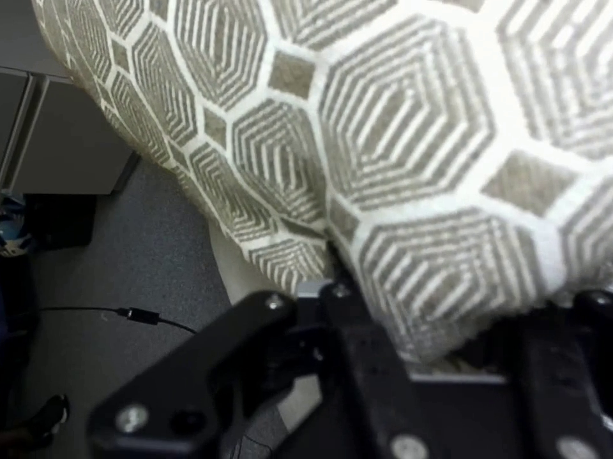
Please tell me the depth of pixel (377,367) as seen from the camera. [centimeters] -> It's 9.1 centimeters away.
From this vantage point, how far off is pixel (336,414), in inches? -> That's 3.4 inches.
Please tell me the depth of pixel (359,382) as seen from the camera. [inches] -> About 3.4 inches.
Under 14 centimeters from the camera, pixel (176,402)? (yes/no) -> yes
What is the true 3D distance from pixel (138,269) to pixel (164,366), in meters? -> Estimated: 1.528 meters.
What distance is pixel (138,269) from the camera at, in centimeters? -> Pixel (138,269) sits about 152.5 centimeters away.
